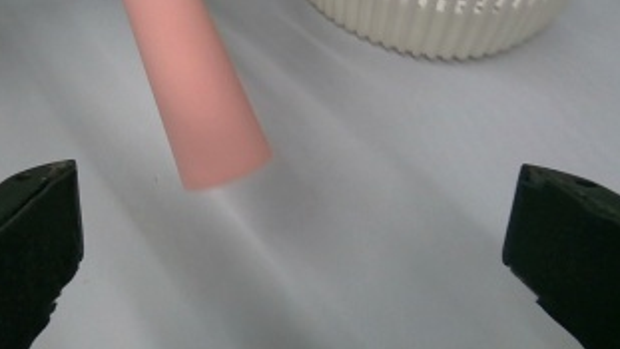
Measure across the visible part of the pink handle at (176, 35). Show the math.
Physical size ~ 2.4 cm
Edge pixels: (140, 48), (212, 24)
Size in the image = sqrt((212 - 140)**2 + (48 - 24)**2) = 76 px
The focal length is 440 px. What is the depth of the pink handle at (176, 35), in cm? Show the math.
Distance from the camera = focal length * physical size / size in the image = 440 * 2.4 / 76 = 13.9 cm
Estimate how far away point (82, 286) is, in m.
0.163
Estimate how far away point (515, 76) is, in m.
0.204
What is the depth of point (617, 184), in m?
0.168
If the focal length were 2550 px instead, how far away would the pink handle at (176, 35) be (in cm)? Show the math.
Distance from the camera = focal length * physical size / size in the image = 2550 * 2.4 / 76 = 80.5 cm
